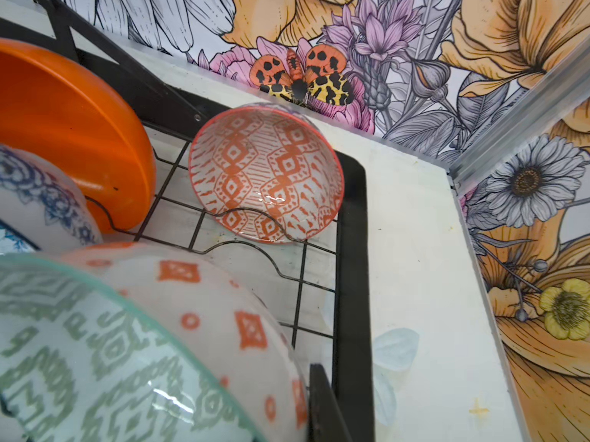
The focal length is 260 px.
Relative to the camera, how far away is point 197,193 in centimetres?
20.6

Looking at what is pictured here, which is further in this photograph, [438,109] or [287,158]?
[438,109]

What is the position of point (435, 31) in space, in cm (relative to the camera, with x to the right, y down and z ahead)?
(17.1, -21.5, 32.2)

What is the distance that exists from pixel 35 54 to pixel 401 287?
12.27 inches

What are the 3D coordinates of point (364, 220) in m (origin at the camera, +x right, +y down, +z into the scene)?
(0.055, 0.001, 0.203)

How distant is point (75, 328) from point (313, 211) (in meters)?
0.167

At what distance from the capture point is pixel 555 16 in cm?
29.8

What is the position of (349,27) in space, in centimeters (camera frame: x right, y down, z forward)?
(6.8, -22.3, 32.9)

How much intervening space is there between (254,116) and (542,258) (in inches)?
15.12

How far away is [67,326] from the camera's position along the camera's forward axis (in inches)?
4.00

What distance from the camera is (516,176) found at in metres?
0.379

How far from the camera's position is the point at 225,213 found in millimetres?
222

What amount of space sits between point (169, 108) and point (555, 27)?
43.5 cm

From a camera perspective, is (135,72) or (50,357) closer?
(50,357)

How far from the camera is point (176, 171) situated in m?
0.233

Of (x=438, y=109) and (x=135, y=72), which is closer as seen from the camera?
(x=135, y=72)

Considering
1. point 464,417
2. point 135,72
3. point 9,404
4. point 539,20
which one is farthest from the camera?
point 539,20

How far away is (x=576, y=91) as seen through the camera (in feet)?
1.062

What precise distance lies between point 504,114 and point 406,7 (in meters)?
0.216

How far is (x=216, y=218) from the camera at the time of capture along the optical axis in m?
0.222

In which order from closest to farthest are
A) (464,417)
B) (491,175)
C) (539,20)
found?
(464,417) → (539,20) → (491,175)

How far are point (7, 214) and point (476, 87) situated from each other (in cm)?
48.2

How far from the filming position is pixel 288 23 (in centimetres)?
33.3
